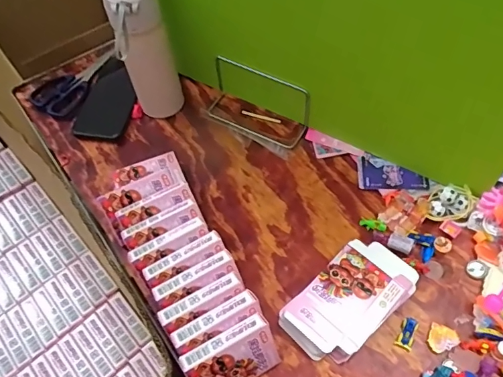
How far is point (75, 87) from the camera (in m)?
0.705
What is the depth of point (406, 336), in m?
0.487
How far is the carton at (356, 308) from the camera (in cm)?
50.2
